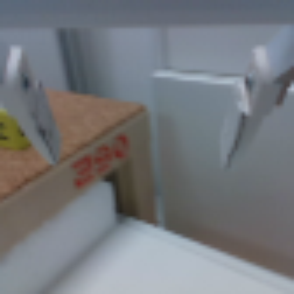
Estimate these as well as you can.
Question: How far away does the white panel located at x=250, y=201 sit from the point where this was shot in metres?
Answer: 0.447 m.

